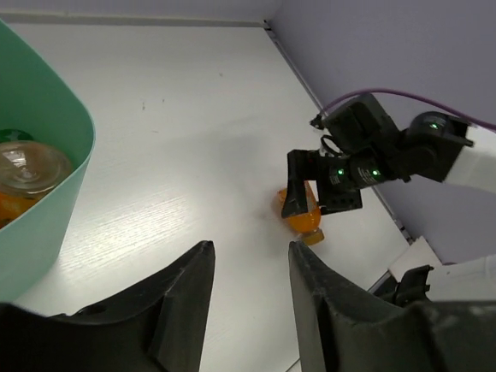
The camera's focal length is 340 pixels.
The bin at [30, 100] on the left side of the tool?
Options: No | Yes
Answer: Yes
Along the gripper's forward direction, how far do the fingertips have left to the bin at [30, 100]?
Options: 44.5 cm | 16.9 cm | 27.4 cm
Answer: 16.9 cm
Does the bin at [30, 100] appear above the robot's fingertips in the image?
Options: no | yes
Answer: yes
